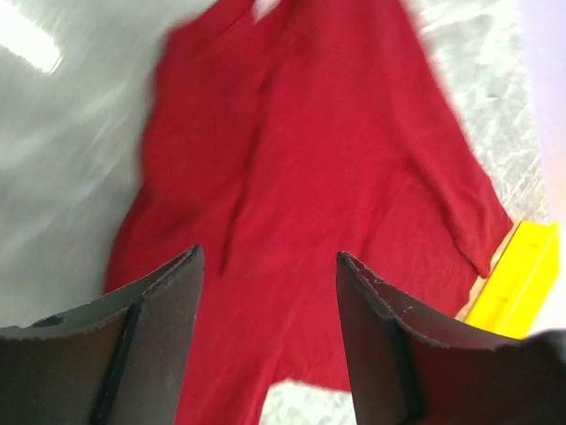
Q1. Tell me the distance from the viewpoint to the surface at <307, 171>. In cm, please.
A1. Approximately 30.2 cm.

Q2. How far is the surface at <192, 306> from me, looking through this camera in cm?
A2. Approximately 13.4 cm.

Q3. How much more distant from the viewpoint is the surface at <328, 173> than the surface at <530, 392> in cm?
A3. Approximately 28.1 cm.

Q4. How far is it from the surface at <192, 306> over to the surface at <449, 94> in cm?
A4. Approximately 40.3 cm.

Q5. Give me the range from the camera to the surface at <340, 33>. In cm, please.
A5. Approximately 27.7 cm.

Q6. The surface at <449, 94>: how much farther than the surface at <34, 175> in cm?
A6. Approximately 22.9 cm.

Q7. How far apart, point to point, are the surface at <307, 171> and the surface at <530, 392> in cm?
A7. Approximately 26.9 cm.

